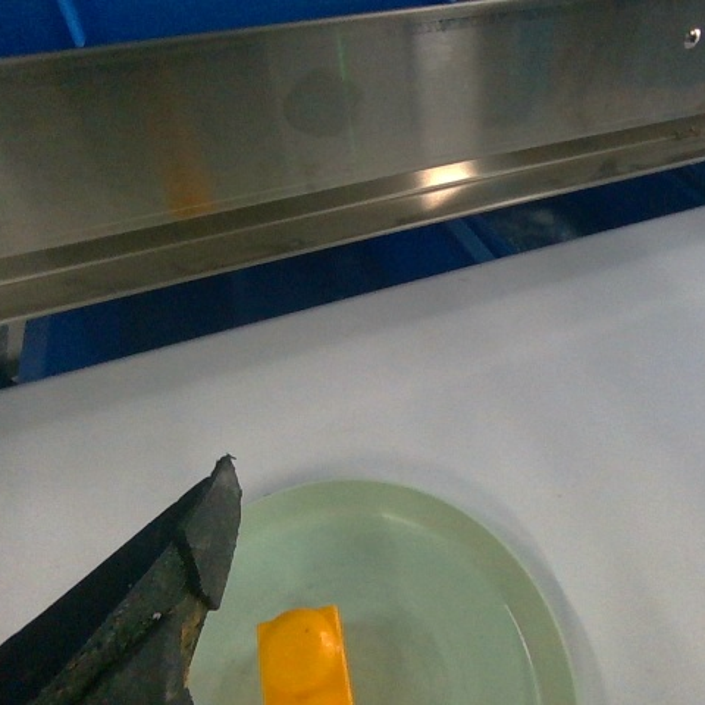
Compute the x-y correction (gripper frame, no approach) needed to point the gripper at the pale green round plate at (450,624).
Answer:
2 millimetres right and 156 millimetres down.
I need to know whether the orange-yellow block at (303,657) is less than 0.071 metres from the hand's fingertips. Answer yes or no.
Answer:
No.
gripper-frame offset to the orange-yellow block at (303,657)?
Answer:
48 millimetres left, 109 millimetres down and 42 millimetres forward.
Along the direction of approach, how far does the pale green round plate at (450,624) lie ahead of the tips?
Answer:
~87 millimetres.
